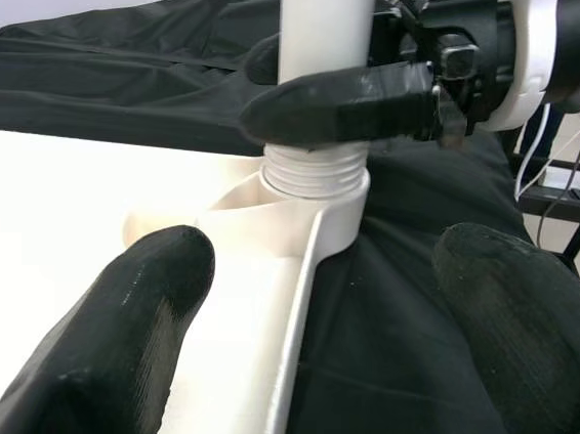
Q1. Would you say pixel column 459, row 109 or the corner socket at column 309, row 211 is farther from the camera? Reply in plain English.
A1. Looking at pixel column 459, row 109 and the corner socket at column 309, row 211, the one further back is the corner socket at column 309, row 211.

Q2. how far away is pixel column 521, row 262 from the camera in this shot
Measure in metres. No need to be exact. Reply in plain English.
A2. Relative to the camera, pixel column 521, row 262 sits at a depth of 0.07 m.

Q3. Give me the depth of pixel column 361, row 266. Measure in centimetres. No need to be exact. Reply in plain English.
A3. Pixel column 361, row 266 has a depth from the camera of 22 cm.

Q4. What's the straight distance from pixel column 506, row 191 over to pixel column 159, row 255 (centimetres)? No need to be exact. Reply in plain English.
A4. The segment joining pixel column 506, row 191 and pixel column 159, row 255 has a length of 28 cm.

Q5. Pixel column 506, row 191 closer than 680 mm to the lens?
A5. Yes.

